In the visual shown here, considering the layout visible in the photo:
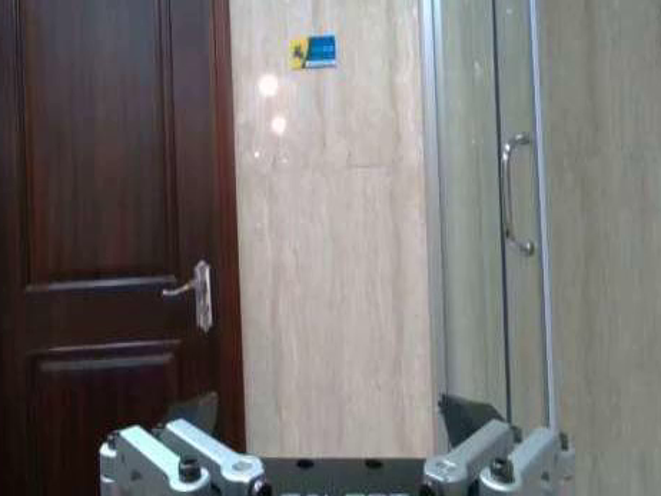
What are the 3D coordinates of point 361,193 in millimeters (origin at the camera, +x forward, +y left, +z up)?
(1240, -84, 109)

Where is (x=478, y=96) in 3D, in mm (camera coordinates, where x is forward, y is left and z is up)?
(1260, -398, 305)

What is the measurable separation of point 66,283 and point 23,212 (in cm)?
19.3

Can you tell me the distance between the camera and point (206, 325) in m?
1.280

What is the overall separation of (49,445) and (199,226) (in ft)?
2.037

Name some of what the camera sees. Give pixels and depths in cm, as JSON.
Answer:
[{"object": "small blue-and-yellow sticker", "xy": [314, 50], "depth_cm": 123.8}]

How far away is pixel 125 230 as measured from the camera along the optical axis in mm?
1273

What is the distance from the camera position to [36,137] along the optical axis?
1257 mm

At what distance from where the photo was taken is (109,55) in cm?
128.1

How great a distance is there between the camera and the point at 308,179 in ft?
4.027

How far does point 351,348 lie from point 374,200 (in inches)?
11.81

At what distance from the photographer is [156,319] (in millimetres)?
1276

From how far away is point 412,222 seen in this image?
4.103 feet

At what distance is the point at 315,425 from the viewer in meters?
1.213

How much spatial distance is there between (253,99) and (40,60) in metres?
0.626
